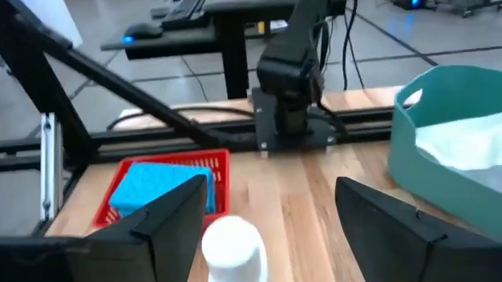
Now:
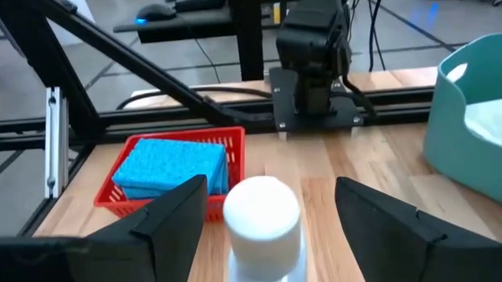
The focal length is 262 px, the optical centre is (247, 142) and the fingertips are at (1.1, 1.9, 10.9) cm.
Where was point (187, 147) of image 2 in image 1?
[176, 170]
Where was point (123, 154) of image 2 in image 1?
[117, 178]
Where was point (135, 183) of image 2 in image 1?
[130, 206]
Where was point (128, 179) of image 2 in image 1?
[124, 201]
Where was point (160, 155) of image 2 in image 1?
[152, 178]
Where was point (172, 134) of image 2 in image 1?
[162, 157]
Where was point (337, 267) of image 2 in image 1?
[311, 277]
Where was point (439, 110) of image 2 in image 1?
[398, 133]
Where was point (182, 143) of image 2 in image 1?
[172, 166]
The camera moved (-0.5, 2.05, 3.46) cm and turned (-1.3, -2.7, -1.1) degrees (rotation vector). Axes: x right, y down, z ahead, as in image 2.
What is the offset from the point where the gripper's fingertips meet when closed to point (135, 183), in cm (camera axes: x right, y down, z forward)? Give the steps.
In image 1: (130, 206)
Lens distortion: small
Corrected for the turn = (130, 206) rotated by (1.3, 2.7, 1.1) degrees = (144, 196)
Disparity in y = 196 - 183 = 13 px
Pixels from centre = 196 - 142 = 54 px
Depth = (focal length * move down - pixels from centre * move ahead) / disparity = (262 * 2.05 - 54 * 3.46) / 13 = (537.1 - 186.84) / 13 = 350.26 / 13 = 26.9 cm
Right of the camera = (x - centre x) * depth / focal length = (135 - 247) * 26.9 / 262 = -11.5 cm
Down from the camera = (y - centre y) * depth / focal length = (183 - 142) * 26.9 / 262 = 4.2 cm
Offset = (right, down, depth) - fingertips = (-11.5, 4.2, 26.9) - (1.1, 1.9, 10.9) = (-12.6, 2.3, 16.0) cm
Would the fingertips close on that exact spot? no
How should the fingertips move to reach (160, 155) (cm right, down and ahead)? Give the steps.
In image 1: (152, 178)
Lens distortion: small
Corrected for the turn = (152, 178) rotated by (1.3, 2.7, 1.1) degrees = (165, 170)
Disparity in y = 170 - 155 = 15 px
Pixels from centre = 170 - 142 = 28 px
Depth = (focal length * move down - pixels from centre * move ahead) / disparity = (262 * 2.05 - 28 * 3.46) / 15 = (537.1 - 96.88) / 15 = 440.22 / 15 = 29.3 cm
Right of the camera = (x - centre x) * depth / focal length = (160 - 247) * 29.3 / 262 = -9.7 cm
Down from the camera = (y - centre y) * depth / focal length = (155 - 142) * 29.3 / 262 = 1.5 cm
Offset = (right, down, depth) - fingertips = (-9.7, 1.5, 29.3) - (1.1, 1.9, 10.9) = (-10.8, -0.4, 18.4) cm
Would the fingertips close on that exact spot? no
